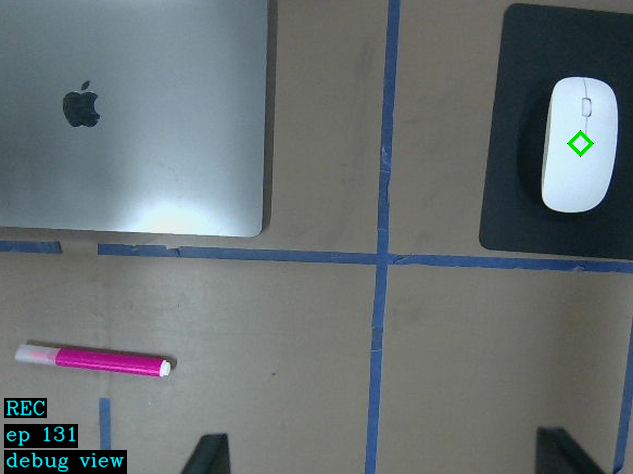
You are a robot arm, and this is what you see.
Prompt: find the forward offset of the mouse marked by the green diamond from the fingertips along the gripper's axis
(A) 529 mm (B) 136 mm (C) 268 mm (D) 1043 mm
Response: C

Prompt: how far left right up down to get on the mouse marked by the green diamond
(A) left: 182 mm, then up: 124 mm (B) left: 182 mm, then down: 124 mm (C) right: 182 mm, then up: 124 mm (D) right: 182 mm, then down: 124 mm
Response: C

